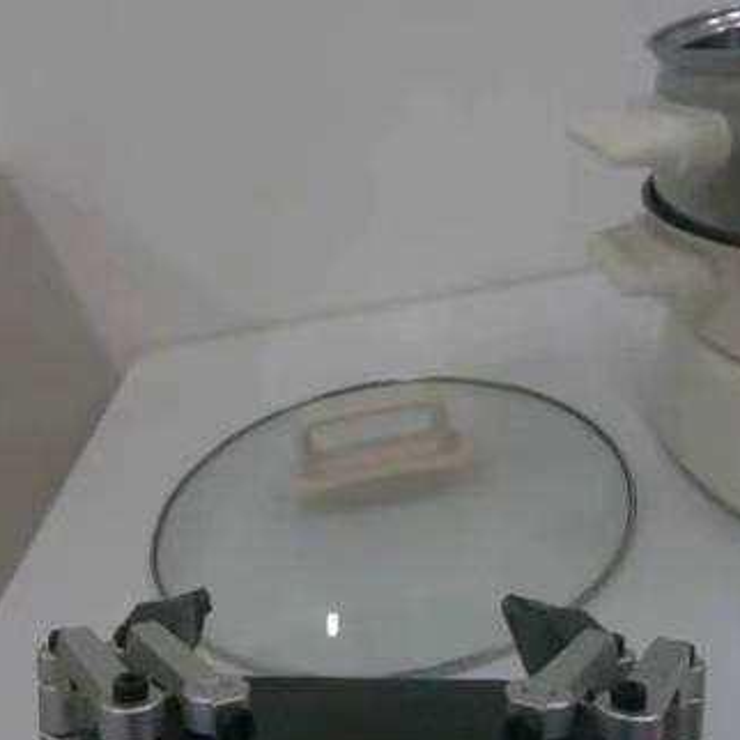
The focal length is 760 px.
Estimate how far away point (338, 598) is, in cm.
38.6
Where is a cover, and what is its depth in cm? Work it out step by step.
Location: (396, 513)
Endpoints: (157, 526), (633, 526)
Span in pixels = 633 - 157 = 476 px
Physical span ≈ 27.3 cm
Distance = focal length · physical span / span in pixels = 760 · 27.3 / 476 = 43.6 cm
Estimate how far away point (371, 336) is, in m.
0.67
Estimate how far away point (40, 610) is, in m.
0.42
